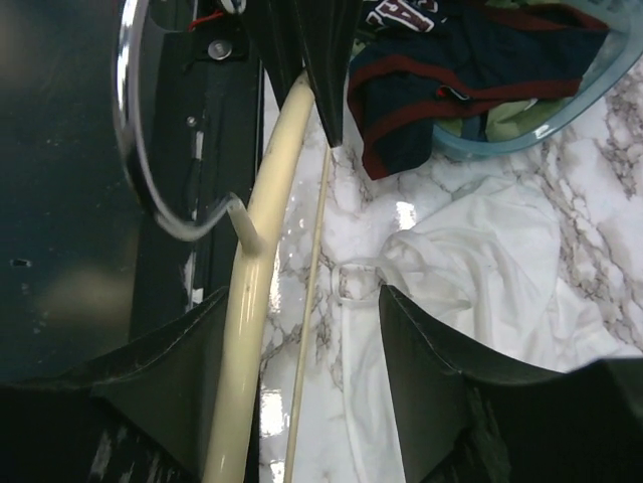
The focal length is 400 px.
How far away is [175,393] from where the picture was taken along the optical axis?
0.279 feet

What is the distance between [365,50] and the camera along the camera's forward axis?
375 millimetres

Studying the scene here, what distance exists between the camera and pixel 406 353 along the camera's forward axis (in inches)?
3.96

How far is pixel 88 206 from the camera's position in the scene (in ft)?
1.453

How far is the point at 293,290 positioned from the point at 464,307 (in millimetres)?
163

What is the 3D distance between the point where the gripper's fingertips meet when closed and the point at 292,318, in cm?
24.8

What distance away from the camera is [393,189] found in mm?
419

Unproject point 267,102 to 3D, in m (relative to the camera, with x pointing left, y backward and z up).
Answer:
(0.067, -0.464, 0.166)

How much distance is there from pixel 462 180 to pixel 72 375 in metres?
0.403

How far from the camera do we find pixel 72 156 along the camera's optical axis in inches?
18.25

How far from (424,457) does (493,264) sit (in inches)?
12.09

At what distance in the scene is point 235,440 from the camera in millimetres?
102

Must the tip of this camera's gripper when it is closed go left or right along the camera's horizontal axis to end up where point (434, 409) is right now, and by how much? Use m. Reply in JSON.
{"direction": "right", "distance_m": 0.028}

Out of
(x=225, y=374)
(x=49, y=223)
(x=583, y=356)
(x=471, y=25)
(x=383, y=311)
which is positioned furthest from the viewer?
(x=49, y=223)

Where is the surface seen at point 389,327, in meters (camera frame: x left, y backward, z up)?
(-0.021, -0.128, -0.027)

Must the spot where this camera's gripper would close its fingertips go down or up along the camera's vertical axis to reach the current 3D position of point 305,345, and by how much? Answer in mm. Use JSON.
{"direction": "down", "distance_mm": 78}

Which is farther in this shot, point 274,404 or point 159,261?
point 159,261

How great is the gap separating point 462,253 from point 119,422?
1.133 ft

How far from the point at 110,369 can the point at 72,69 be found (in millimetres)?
567

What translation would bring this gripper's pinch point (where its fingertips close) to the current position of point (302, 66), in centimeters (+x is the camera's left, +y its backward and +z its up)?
(0.3, -1.8, 9.4)

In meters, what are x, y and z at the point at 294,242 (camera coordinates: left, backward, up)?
(0.031, -0.412, 0.002)

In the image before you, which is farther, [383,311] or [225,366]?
[383,311]

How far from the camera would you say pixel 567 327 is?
34.4 centimetres

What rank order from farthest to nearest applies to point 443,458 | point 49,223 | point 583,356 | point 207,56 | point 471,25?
1. point 207,56
2. point 49,223
3. point 471,25
4. point 583,356
5. point 443,458

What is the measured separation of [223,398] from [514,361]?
0.072 metres

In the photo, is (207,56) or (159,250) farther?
(207,56)

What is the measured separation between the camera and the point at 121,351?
0.088m
